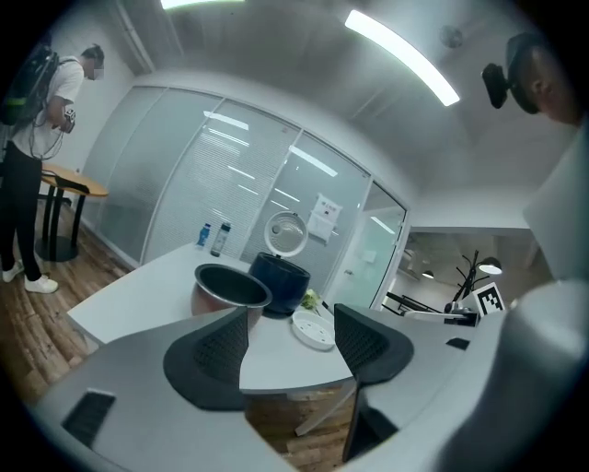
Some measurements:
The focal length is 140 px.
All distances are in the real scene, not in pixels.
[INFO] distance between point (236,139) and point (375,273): 272 centimetres
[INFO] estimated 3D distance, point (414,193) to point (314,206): 199 centimetres
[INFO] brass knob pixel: Not in the image
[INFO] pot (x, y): (230,287)
